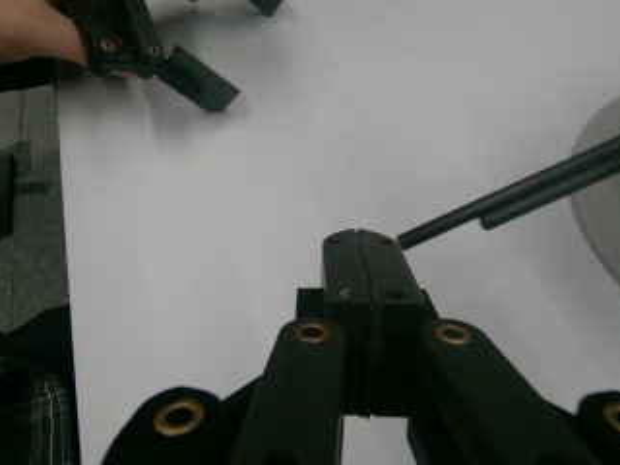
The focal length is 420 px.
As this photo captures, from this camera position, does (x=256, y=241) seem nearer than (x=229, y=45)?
Yes

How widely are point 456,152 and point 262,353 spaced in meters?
0.137

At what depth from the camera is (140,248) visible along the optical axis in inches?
8.10

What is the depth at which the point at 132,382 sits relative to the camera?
172 mm

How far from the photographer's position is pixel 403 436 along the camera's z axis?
0.493 feet

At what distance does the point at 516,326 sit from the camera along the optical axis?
166 millimetres

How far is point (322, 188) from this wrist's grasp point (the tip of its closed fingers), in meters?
0.104

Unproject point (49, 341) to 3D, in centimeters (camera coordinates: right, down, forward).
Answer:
(-19.2, 8.1, 30.9)

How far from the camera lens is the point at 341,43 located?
0.270 meters

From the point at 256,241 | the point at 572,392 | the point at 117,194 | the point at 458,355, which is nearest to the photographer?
the point at 458,355

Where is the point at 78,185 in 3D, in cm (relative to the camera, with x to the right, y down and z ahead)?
(-12.8, -2.6, 23.3)

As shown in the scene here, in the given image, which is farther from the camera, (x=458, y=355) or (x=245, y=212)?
(x=245, y=212)

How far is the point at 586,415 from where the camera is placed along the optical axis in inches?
2.14

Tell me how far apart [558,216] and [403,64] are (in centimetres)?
12.6

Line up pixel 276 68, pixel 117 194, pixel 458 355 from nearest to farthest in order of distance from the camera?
pixel 458 355
pixel 117 194
pixel 276 68

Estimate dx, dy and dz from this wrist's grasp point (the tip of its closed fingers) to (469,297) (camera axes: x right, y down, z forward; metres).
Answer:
(0.056, 0.018, 0.062)

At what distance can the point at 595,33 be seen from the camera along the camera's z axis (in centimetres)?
24.7

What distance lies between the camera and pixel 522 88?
0.231 metres

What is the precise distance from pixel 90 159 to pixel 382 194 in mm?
168

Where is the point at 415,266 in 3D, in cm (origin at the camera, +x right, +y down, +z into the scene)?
(4.6, 1.5, 18.4)

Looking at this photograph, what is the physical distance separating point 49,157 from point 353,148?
1365 mm

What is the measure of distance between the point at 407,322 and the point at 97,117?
0.253 m

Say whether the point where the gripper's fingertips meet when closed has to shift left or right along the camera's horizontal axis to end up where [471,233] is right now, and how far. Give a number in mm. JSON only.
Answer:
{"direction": "right", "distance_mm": 63}

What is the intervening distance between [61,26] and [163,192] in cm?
10.0

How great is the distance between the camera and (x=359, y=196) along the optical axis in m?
0.207

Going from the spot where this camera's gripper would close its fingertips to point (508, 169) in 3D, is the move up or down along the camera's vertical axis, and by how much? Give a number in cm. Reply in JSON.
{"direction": "up", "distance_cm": 3.9}

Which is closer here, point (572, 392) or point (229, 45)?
point (572, 392)
